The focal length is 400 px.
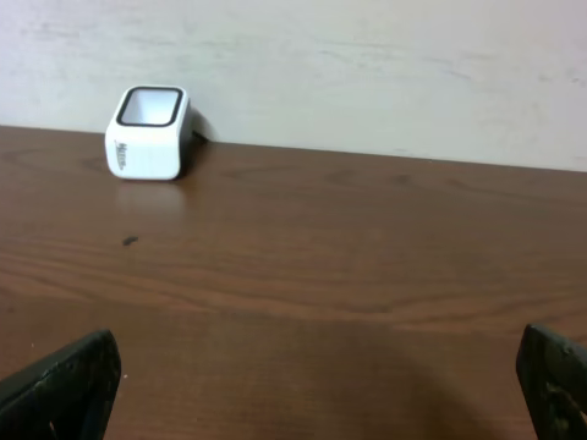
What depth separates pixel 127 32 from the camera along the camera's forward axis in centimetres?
55.0

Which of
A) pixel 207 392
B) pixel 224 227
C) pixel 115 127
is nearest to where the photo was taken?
pixel 207 392

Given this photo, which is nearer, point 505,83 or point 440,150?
point 505,83

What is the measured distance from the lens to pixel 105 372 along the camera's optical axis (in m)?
0.096

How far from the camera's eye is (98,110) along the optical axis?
614mm

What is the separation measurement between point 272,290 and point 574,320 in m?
0.258

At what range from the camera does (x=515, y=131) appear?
558 millimetres

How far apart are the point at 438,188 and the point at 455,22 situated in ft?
0.703

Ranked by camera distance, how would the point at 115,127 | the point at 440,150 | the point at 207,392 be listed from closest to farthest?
1. the point at 207,392
2. the point at 115,127
3. the point at 440,150

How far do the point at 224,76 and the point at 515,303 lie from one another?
0.463m

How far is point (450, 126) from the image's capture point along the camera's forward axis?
566 millimetres

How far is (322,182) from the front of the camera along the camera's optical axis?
51.9cm

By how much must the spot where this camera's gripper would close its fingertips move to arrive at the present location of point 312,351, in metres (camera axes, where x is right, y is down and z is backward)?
(0.010, 0.062, -0.196)

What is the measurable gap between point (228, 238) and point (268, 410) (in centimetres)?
19.1

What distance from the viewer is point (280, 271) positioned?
0.366 meters

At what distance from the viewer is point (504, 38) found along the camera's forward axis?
0.499 m

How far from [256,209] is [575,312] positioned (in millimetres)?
326

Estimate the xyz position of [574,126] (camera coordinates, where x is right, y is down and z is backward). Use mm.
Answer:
(402, -134, -545)

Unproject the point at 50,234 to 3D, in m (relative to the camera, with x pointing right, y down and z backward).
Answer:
(-0.240, 0.014, -0.402)

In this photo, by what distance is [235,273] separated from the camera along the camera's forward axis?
0.362m

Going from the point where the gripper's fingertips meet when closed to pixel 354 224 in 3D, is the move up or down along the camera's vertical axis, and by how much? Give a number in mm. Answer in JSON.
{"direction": "up", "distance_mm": 30}

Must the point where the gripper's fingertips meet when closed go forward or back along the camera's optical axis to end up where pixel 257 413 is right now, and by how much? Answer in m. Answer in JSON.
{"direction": "forward", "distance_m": 0.154}

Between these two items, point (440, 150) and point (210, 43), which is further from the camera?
point (440, 150)

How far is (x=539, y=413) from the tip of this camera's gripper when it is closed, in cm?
5.0

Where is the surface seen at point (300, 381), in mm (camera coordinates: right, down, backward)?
(5, 110, -269)

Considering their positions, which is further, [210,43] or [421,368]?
[210,43]

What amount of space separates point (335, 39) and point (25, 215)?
1.391ft
